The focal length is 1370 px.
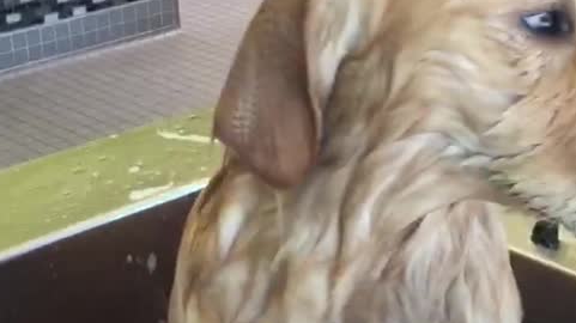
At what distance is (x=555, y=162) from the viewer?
72 cm

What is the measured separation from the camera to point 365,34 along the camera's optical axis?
715 mm

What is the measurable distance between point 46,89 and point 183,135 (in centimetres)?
60

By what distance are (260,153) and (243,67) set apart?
0.04 meters

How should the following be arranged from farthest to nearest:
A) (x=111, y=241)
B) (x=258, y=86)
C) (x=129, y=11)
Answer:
(x=129, y=11)
(x=111, y=241)
(x=258, y=86)

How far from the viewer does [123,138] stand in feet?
3.70

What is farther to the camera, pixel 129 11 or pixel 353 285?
pixel 129 11

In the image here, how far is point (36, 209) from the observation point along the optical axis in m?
0.99

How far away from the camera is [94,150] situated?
1.10 metres

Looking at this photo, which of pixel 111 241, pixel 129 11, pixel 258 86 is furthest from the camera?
pixel 129 11

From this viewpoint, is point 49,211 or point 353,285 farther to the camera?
point 49,211

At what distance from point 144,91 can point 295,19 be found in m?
0.98

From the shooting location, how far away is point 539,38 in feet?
2.33

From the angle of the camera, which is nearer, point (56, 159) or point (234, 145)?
point (234, 145)

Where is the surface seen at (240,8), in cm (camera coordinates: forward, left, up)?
(198, 7, 22)

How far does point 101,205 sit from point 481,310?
1.06 ft

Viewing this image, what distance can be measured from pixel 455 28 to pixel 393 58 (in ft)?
0.12

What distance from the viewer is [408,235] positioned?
2.53 ft

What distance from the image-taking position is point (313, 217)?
0.76 m

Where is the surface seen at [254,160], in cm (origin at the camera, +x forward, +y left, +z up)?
(69, 2, 0)

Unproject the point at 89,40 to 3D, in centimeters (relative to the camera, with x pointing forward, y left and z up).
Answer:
(181, 26, 16)

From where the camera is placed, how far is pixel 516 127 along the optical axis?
2.35 feet

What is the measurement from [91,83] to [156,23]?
201mm
